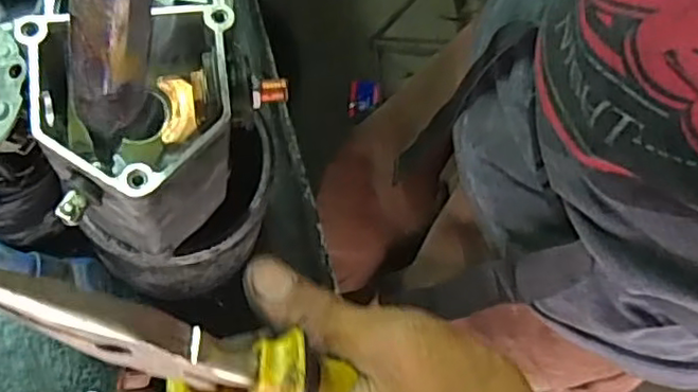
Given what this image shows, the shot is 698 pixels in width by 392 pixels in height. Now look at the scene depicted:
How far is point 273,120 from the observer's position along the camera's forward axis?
0.48 m

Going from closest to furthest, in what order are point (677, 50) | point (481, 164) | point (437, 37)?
point (677, 50) < point (481, 164) < point (437, 37)

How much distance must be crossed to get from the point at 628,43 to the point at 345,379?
0.692ft

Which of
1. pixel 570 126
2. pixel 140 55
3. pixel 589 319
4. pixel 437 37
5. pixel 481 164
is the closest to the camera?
pixel 140 55

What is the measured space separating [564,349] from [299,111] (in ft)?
3.33

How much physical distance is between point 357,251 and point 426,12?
2.374 ft

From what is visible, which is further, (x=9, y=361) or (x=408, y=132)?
(x=408, y=132)

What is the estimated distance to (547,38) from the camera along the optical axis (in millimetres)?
380

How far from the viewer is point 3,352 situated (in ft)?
1.27

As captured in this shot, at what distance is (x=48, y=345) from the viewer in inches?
15.62

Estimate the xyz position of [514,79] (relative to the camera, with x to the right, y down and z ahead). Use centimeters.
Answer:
(10.4, -7.6, 45.7)

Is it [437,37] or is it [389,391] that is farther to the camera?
[437,37]

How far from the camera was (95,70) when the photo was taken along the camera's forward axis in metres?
0.20

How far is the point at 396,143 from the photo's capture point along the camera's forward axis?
2.326 feet

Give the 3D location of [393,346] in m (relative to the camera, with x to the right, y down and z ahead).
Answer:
(0.013, 0.047, 0.213)

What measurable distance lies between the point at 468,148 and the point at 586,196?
134 millimetres

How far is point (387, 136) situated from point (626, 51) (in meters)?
0.42

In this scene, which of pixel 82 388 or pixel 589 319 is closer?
pixel 82 388

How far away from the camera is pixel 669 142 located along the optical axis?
1.047ft

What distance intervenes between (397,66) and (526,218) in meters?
1.08

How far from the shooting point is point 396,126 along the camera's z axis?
2.297 ft

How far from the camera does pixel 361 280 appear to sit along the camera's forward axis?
1.15 m

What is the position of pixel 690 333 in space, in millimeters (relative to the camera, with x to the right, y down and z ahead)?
(192, 79, 423)
